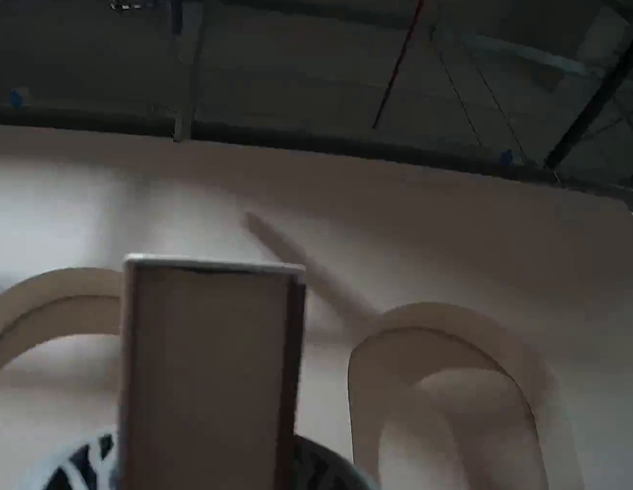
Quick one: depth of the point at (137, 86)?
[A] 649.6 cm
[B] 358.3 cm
B
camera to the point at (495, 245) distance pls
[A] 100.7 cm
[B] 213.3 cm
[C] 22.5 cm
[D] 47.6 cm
B
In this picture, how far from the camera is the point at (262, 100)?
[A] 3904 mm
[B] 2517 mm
A
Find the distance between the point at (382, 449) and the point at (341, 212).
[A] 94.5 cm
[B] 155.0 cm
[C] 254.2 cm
A
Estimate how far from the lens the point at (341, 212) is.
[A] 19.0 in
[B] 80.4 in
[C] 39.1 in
B
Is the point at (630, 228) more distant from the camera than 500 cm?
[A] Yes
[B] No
B
